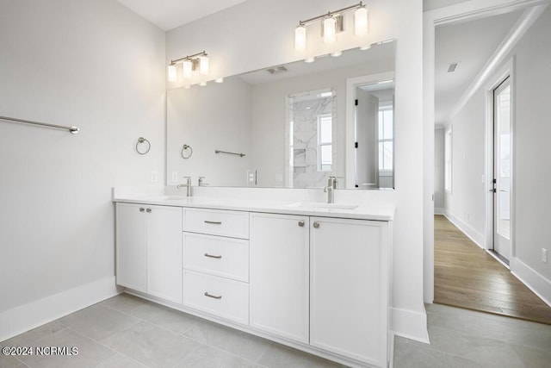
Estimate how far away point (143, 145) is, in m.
2.562
